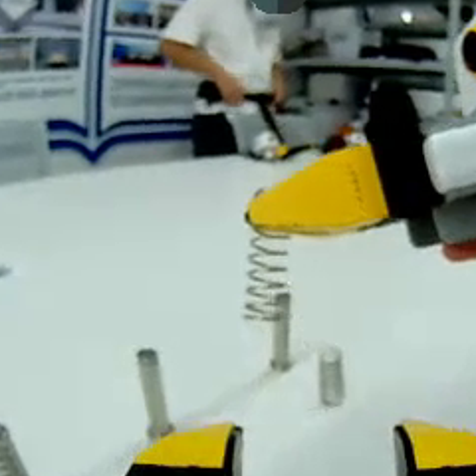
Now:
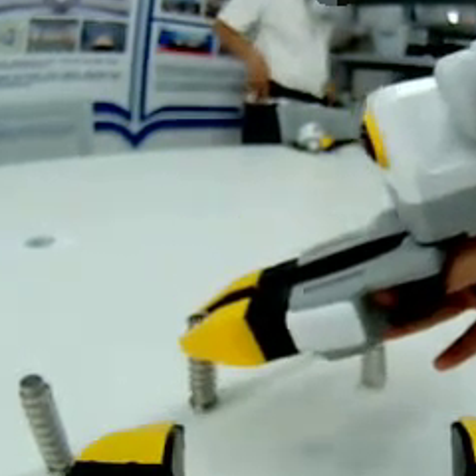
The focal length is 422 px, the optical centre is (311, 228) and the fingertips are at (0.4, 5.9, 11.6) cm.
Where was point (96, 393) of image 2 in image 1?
[56, 431]
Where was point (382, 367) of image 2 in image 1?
[340, 385]
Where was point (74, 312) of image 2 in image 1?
[32, 347]
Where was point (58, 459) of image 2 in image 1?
out of view
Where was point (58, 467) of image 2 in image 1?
out of view
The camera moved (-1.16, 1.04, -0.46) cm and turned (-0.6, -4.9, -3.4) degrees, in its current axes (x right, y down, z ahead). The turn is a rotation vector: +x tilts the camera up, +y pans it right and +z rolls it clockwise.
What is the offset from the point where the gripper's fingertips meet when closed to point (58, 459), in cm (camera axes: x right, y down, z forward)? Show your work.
In image 1: out of view, so can't triangulate
Depth by eye ≈ 15.0 cm
Right of the camera ≈ -11.9 cm
Down from the camera ≈ 10.9 cm
Offset = (right, down, depth) - fingertips = (-11.9, 10.9, 15.0) - (0.4, 5.9, 11.6) = (-12.3, 5.0, 3.4) cm
Would the fingertips close on that exact spot? no
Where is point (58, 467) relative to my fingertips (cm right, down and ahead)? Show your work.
In image 1: out of view, so can't triangulate
Depth by eye ≈ 15.1 cm
Right of the camera ≈ -12.1 cm
Down from the camera ≈ 11.4 cm
Offset = (right, down, depth) - fingertips = (-12.1, 11.4, 15.1) - (0.4, 5.9, 11.6) = (-12.5, 5.5, 3.5) cm
Would the fingertips close on that exact spot? no
